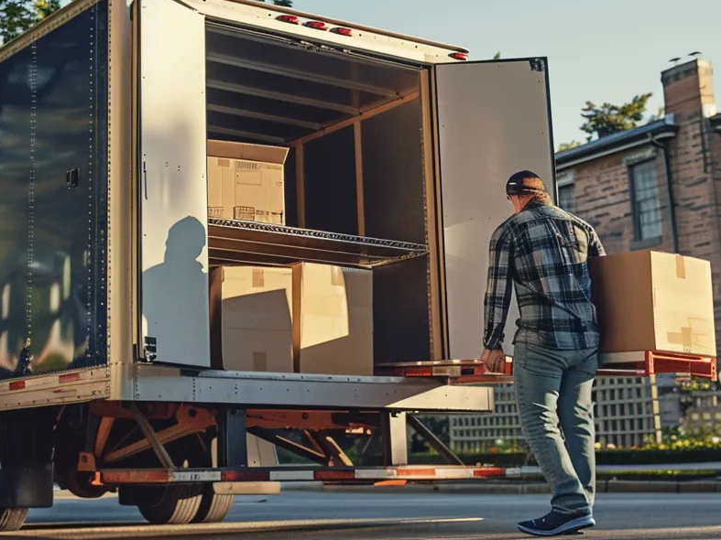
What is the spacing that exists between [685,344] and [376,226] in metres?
3.30

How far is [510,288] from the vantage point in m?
7.12

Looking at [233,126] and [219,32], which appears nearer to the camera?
[219,32]

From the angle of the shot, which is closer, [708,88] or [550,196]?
[550,196]

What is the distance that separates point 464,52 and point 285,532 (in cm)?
348

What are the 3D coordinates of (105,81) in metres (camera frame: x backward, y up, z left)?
(-7.42, 1.06, 1.43)

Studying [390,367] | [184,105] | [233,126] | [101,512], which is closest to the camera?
[184,105]

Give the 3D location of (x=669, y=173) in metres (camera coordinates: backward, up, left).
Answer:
(-28.27, 2.02, -6.42)

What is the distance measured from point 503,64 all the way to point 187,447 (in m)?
3.39

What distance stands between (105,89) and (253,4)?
108 cm

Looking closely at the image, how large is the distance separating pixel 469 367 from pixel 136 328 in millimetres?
2383

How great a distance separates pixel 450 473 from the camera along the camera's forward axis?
8.02 metres

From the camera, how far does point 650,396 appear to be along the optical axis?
78.2 feet

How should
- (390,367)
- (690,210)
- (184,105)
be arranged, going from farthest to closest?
1. (690,210)
2. (390,367)
3. (184,105)

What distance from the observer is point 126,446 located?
27.0 feet

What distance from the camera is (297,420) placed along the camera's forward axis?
28.1ft

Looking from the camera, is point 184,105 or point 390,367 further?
point 390,367

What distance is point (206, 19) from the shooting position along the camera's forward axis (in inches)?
305

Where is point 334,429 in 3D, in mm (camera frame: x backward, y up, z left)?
(-8822, -1058, 172)

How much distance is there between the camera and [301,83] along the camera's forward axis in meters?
9.87

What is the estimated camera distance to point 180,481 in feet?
23.7

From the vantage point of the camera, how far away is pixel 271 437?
29.9 ft

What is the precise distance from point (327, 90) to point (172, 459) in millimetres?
3014
